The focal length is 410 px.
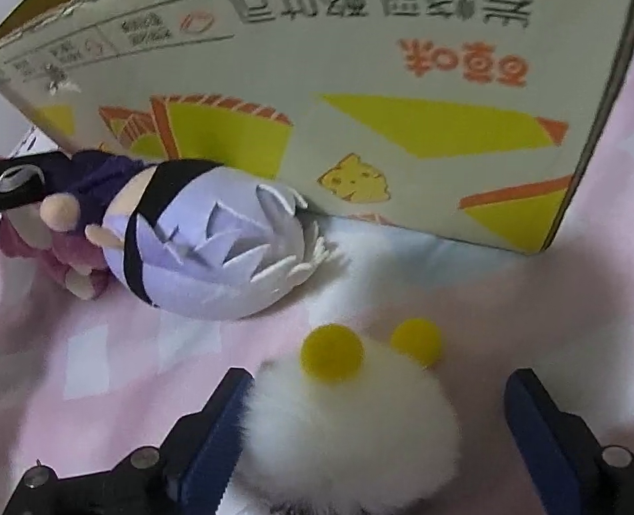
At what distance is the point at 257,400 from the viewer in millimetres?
93

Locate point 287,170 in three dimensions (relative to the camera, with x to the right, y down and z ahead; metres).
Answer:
(-0.010, -0.028, 0.133)

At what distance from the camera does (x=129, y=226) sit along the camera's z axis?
0.326 ft

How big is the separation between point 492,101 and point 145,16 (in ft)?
0.269

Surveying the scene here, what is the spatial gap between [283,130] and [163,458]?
88 millimetres

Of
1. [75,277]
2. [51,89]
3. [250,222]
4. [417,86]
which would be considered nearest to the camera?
[417,86]

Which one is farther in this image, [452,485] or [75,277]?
[75,277]

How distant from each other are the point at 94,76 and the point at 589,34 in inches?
5.31

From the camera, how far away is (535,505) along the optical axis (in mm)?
93

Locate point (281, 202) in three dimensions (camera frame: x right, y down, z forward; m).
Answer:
(-0.011, -0.016, 0.120)

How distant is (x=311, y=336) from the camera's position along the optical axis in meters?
0.096

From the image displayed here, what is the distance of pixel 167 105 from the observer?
11.7 cm

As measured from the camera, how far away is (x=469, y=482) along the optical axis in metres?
0.103

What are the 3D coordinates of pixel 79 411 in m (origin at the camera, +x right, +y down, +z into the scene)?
(-0.114, 0.069, 0.160)

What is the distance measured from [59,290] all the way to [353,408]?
0.191 meters

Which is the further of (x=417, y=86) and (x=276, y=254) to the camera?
(x=276, y=254)

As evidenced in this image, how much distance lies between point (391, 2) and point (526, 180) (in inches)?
2.29

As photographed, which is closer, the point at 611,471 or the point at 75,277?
the point at 611,471

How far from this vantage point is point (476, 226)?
124 millimetres

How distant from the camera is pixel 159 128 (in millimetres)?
134

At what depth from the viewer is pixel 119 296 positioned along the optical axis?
0.181 m

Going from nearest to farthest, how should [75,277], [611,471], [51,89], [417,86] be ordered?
[611,471] < [417,86] < [51,89] < [75,277]
